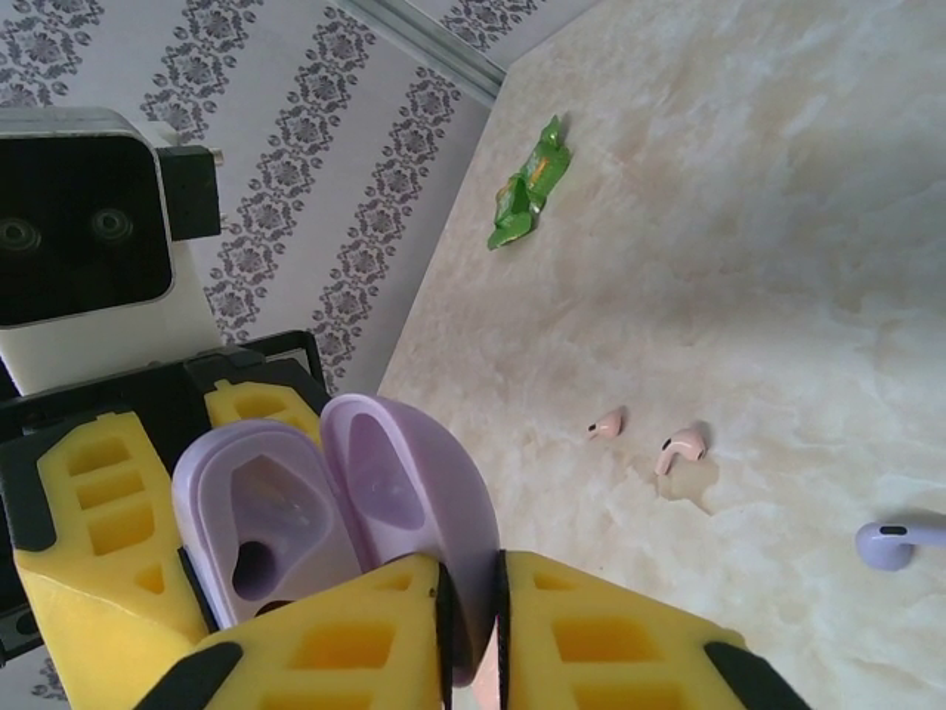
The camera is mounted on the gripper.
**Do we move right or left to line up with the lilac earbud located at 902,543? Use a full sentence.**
With the gripper as reference, the lilac earbud located at 902,543 sits to the right.

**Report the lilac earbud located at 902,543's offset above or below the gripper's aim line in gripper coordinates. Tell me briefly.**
Move 2.7 inches down.

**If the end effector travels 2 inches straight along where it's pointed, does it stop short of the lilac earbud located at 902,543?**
yes

